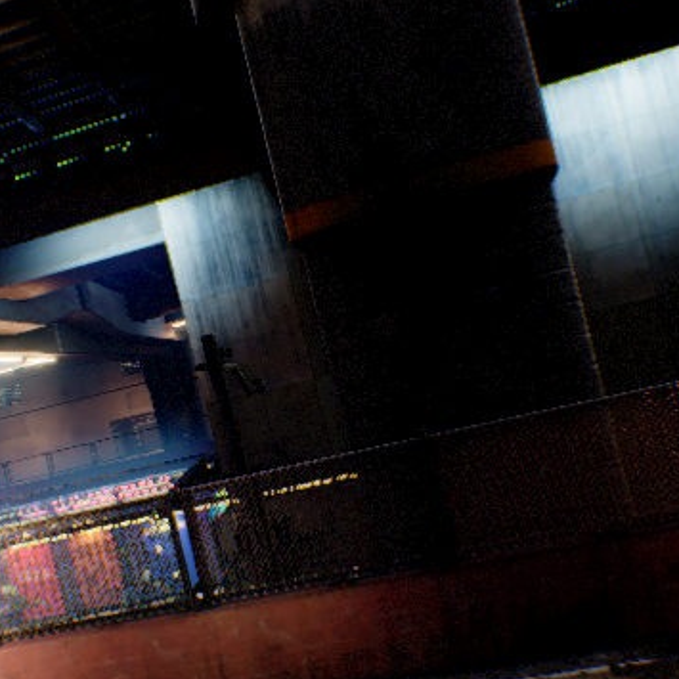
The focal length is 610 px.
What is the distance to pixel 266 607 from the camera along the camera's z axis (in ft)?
19.2

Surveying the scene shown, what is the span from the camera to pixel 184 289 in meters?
17.4

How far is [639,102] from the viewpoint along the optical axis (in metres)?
17.1

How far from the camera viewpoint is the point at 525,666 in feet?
18.5

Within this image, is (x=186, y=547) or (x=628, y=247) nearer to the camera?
(x=628, y=247)

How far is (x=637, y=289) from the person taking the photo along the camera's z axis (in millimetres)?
16870

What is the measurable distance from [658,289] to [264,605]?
14573 millimetres

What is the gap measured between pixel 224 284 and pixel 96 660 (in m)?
12.4

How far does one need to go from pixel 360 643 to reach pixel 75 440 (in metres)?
50.7

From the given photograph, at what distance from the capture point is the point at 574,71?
44.3 feet

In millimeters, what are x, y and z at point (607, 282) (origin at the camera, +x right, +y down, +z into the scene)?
(6780, -1385, 16908)

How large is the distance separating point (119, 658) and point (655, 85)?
58.7 feet

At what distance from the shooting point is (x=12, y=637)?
592cm

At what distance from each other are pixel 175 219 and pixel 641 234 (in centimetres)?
1246

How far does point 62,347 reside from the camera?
24.3 m

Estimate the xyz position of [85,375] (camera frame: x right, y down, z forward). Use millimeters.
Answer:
(-22213, 3290, 50616)

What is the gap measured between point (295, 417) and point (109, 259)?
23.8 feet

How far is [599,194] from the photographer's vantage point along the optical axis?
55.8 ft

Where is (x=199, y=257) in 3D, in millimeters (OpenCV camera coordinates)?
(-4104, -2289, 17383)
